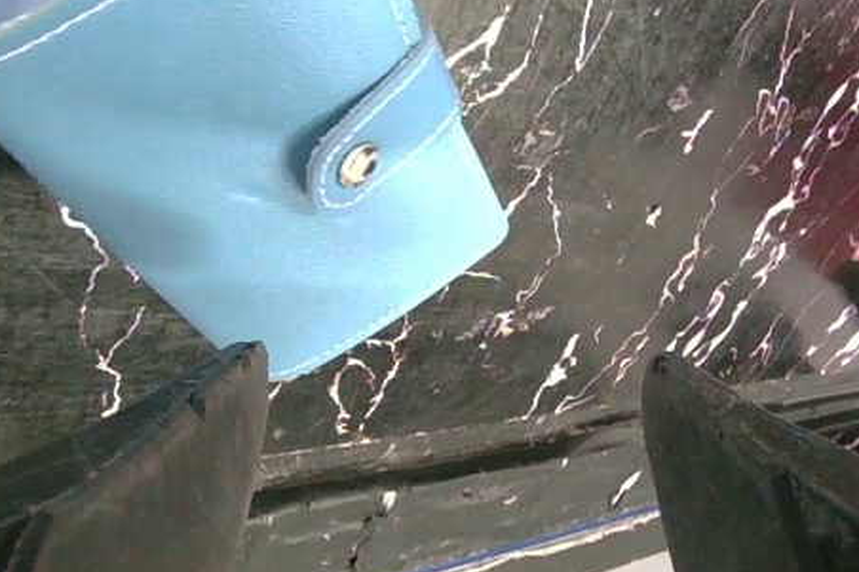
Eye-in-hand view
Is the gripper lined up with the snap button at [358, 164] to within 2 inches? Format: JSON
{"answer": true}
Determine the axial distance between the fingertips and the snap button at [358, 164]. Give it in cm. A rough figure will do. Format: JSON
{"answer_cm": 3}
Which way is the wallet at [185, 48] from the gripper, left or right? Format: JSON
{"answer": "left"}
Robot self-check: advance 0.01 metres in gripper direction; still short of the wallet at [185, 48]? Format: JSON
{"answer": true}
